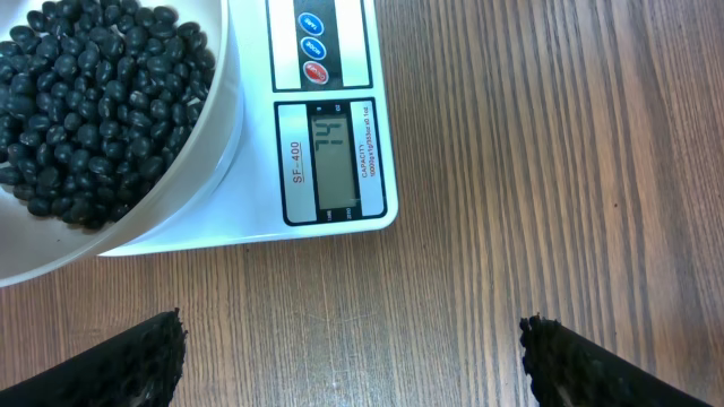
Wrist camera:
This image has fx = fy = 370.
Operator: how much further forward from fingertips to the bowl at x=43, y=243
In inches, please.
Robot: 2.5 inches or so.
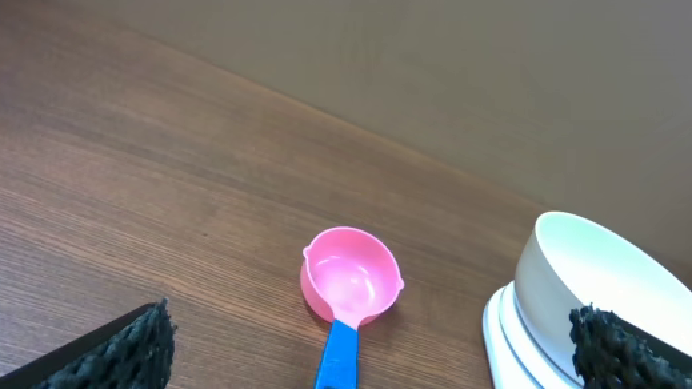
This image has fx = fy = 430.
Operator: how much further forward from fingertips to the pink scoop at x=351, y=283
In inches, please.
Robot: 7.7 inches or so.
